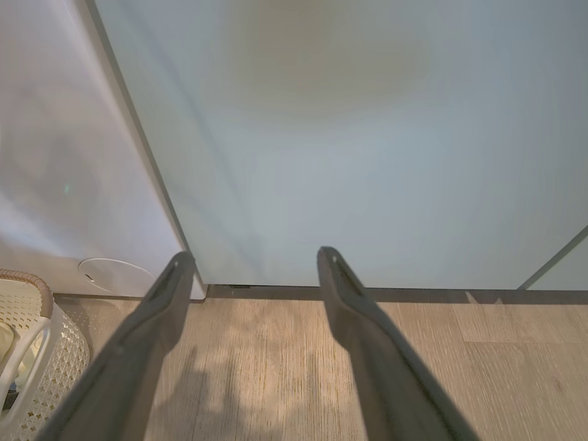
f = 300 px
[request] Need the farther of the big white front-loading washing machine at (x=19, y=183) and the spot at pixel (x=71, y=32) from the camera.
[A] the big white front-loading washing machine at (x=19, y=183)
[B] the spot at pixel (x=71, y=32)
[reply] [A] the big white front-loading washing machine at (x=19, y=183)
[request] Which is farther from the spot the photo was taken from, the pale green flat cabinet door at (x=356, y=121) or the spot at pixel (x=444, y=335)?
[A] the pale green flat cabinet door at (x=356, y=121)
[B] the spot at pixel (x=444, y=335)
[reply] [B] the spot at pixel (x=444, y=335)
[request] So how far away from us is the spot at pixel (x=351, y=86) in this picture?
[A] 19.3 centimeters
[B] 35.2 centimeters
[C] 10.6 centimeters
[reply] [A] 19.3 centimeters
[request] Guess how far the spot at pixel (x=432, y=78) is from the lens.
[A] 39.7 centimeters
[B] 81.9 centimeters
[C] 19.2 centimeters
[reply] [C] 19.2 centimeters
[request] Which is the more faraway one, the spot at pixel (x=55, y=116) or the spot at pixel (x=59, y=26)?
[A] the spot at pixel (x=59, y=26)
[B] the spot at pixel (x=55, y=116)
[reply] [B] the spot at pixel (x=55, y=116)
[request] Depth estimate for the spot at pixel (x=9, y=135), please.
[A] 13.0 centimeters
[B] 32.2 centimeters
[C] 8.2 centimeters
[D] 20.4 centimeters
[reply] [D] 20.4 centimeters
